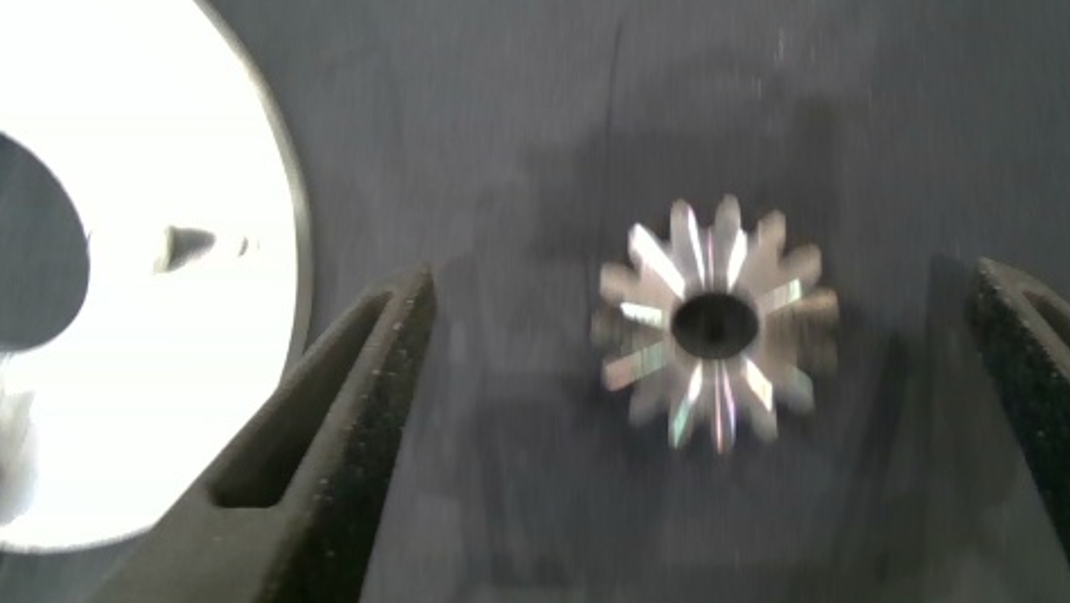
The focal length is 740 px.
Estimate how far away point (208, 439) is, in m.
0.16
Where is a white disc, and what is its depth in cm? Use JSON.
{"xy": [68, 53], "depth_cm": 14.3}
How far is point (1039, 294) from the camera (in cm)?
11.2
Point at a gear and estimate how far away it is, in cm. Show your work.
Position in the image: (761, 317)
Endpoints: (708, 422), (723, 199)
Span in the image = √((723 - 708)² + (422 - 199)²) = 224 px
Real span ≈ 4.0 cm
Distance from the camera = focal length · real span / span in the image = 740 · 4.0 / 224 = 13.2 cm
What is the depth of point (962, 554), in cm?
15.7
